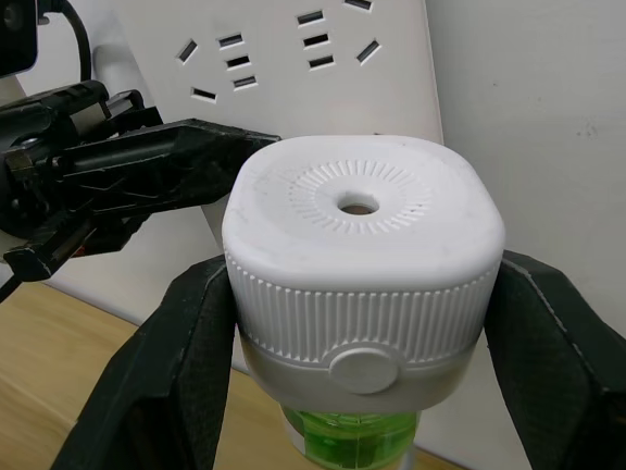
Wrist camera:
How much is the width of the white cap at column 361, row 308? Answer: 2.0 in.
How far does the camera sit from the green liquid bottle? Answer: 4.2 in.
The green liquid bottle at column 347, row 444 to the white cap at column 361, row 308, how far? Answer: 2.1 in.
